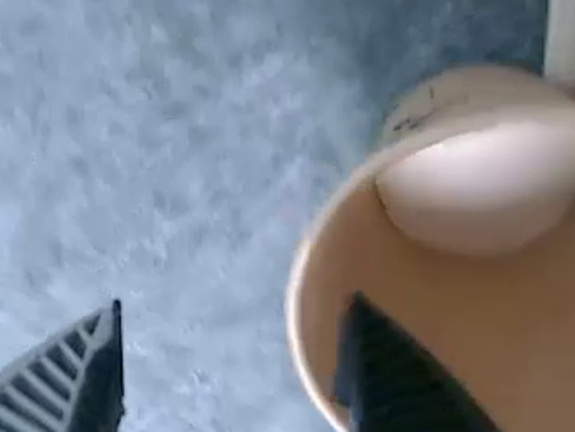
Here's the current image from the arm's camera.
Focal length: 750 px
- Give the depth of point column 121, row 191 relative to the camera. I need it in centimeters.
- ~21.0 centimeters.
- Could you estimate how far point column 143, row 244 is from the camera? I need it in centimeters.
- ~21.6 centimeters.
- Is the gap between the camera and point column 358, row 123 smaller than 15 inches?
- Yes.
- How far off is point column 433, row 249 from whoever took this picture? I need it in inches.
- ~8.2 inches.
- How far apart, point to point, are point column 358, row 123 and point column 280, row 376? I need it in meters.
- ~0.081 meters.
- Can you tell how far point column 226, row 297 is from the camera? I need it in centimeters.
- ~22.1 centimeters.
